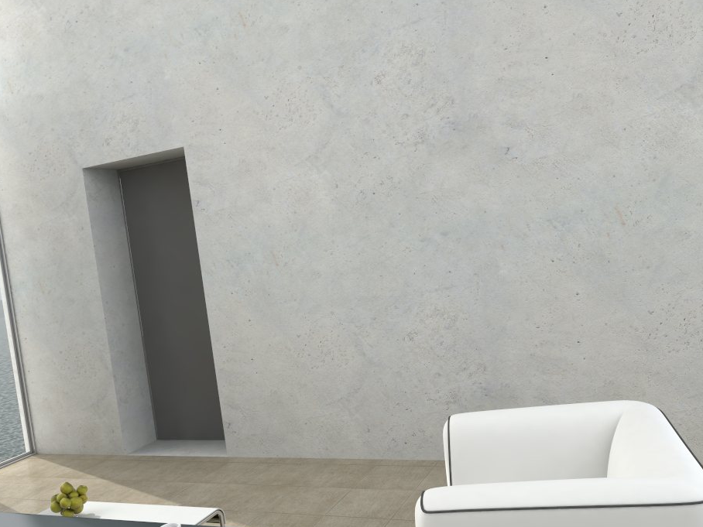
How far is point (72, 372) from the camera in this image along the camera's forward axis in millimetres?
5128

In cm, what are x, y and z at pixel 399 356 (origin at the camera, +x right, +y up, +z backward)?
(29, -55, -406)

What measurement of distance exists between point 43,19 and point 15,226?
153cm

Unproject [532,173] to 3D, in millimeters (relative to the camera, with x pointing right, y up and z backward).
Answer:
(962, 478, -3666)

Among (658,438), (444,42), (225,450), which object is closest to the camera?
(658,438)

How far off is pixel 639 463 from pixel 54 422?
4.66 m

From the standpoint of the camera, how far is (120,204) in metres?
5.23

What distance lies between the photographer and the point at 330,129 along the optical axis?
411 centimetres

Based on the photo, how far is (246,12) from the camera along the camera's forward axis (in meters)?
4.27

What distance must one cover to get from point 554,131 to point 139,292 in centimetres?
328

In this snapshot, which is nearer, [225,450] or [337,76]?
[337,76]

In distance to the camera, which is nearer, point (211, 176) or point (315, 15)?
point (315, 15)

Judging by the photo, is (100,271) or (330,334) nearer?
(330,334)

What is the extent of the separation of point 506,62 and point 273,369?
2.32 metres

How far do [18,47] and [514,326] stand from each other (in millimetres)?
4059

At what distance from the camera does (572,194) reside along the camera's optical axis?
3.59 metres

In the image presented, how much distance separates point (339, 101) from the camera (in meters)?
4.07

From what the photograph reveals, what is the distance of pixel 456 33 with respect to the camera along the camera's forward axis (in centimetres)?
376

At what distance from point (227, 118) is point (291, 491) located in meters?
2.32

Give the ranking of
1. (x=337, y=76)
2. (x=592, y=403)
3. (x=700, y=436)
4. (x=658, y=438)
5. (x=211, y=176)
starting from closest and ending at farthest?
1. (x=658, y=438)
2. (x=592, y=403)
3. (x=700, y=436)
4. (x=337, y=76)
5. (x=211, y=176)

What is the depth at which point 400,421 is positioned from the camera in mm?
4093

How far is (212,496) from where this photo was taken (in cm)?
389

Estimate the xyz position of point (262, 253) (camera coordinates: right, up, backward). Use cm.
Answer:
(-57, 6, -438)
